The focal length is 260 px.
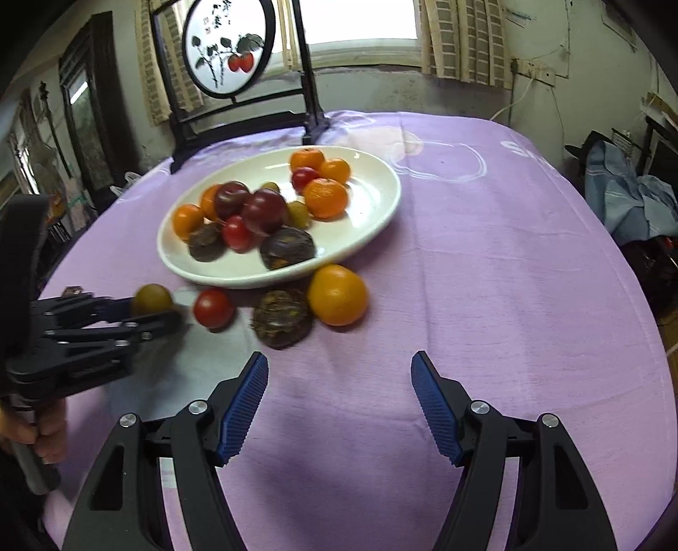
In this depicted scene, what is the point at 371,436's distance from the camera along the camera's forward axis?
4.83 inches

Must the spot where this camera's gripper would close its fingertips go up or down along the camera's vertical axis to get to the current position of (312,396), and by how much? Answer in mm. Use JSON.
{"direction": "down", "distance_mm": 26}

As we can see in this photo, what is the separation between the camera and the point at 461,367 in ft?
0.459

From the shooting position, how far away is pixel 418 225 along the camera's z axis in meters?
0.229

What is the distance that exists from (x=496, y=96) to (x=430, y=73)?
315mm

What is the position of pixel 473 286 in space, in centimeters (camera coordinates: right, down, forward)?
(9.8, -0.1, 17.7)

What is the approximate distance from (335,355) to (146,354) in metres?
0.160

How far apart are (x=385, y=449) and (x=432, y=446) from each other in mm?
25

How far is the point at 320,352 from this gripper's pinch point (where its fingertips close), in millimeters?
35

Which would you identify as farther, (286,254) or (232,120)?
(232,120)

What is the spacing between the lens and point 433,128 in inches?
15.79

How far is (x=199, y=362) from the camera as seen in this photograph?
0.534ft

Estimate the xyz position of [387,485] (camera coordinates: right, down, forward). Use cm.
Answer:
(2.4, 9.9, 10.3)

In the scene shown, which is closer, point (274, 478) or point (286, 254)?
point (274, 478)

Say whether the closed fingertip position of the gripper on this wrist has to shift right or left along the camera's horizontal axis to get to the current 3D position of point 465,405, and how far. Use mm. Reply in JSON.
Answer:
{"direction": "right", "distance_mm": 42}

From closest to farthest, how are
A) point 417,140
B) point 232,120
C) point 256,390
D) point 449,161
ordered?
1. point 256,390
2. point 449,161
3. point 417,140
4. point 232,120

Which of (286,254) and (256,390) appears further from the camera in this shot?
(286,254)

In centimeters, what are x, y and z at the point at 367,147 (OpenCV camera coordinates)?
(4.2, -21.9, 36.4)

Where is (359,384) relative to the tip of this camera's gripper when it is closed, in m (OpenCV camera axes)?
(0.010, 0.019, 0.015)

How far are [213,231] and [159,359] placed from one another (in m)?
0.122

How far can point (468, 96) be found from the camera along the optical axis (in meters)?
0.743

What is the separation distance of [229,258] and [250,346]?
0.302 ft

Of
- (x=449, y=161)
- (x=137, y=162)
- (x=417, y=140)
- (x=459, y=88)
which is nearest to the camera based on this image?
(x=449, y=161)

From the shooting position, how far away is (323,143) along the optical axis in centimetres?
41.5

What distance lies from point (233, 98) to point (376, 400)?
1.919 feet

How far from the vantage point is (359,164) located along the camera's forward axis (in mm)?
289

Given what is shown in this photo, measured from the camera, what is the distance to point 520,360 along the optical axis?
0.133 meters
